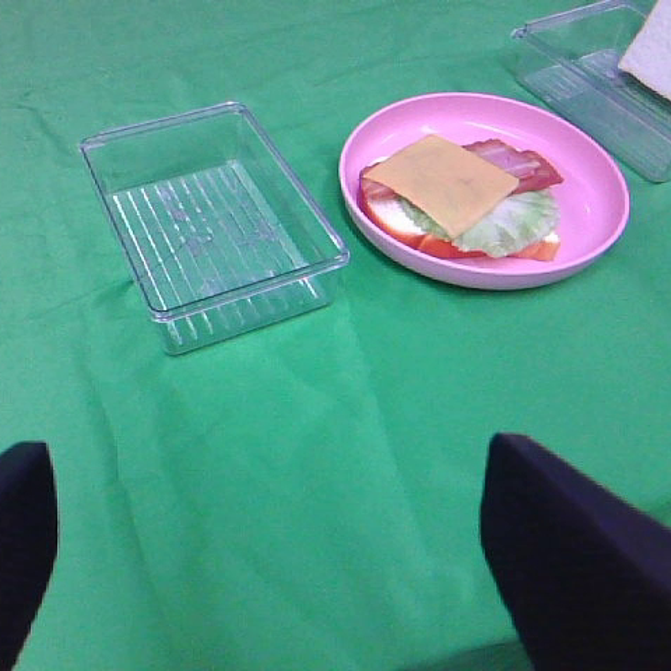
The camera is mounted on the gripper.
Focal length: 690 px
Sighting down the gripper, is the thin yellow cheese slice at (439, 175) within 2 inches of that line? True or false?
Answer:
false
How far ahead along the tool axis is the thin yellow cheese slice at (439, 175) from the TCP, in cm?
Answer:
Roughly 41 centimetres.
